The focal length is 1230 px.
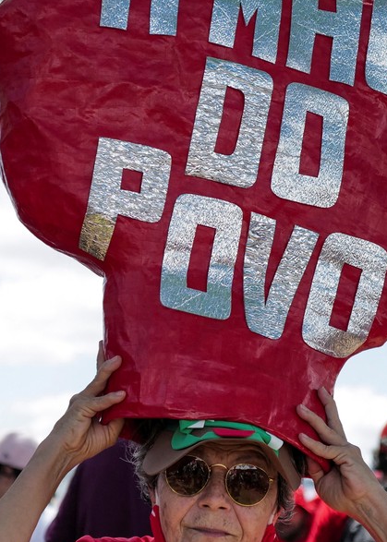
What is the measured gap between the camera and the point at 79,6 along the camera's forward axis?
2155 millimetres

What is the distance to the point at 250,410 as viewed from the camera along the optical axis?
2059 mm

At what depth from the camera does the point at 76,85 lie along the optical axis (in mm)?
2138

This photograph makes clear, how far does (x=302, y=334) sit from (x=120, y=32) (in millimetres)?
613

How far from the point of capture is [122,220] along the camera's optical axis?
83.2 inches

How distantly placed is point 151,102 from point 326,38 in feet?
1.21

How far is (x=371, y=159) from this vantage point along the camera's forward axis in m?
2.25

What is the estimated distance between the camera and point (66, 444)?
2021 millimetres

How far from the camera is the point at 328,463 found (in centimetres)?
212

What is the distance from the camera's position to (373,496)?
203 centimetres

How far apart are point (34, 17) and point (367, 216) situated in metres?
0.69

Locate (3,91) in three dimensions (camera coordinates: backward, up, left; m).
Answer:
(-2.18, 0.31, 0.33)

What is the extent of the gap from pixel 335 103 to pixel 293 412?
0.57 metres

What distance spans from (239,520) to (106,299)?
1.47ft

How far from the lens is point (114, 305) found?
2.13m

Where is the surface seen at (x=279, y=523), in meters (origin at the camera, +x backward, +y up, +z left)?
(-2.26, -0.47, -0.16)

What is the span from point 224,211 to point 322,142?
0.23 metres

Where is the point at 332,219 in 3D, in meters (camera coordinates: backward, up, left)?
(-2.22, 0.09, -0.25)
